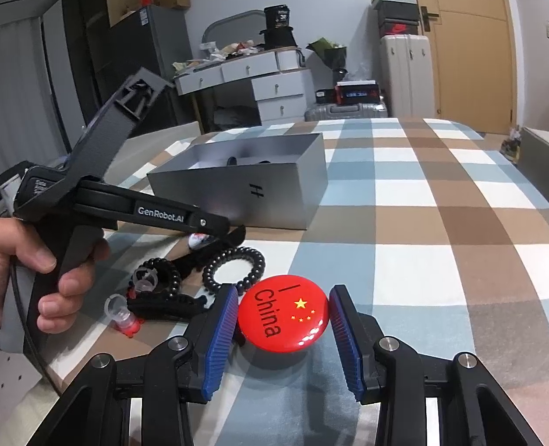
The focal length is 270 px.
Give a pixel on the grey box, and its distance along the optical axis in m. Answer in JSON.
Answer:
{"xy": [278, 193], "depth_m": 0.233}

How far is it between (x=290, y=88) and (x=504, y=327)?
1762 mm

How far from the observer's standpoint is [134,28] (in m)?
1.52

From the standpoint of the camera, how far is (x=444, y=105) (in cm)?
169.7

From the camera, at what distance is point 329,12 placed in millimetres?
1569

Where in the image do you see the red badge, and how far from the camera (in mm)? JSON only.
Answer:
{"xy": [284, 323], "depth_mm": 111}

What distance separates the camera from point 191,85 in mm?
1759

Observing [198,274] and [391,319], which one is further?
[198,274]

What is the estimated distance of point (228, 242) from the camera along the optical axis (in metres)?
0.23

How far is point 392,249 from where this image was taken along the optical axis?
19.7 cm

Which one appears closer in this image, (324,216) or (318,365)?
(318,365)

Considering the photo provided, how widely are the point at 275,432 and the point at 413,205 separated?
0.23 meters

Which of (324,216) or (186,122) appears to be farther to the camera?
(186,122)

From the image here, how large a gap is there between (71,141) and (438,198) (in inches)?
139.47

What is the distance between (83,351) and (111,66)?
2.57 meters

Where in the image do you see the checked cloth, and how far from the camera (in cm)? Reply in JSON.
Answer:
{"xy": [431, 268], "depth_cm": 17.0}

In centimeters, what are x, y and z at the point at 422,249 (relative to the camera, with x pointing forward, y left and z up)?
(19.0, -11.6, -2.1)

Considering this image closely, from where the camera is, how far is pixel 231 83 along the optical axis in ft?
6.80

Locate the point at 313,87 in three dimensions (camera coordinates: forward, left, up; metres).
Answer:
(1.893, -0.298, 1.046)

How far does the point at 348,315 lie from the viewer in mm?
91
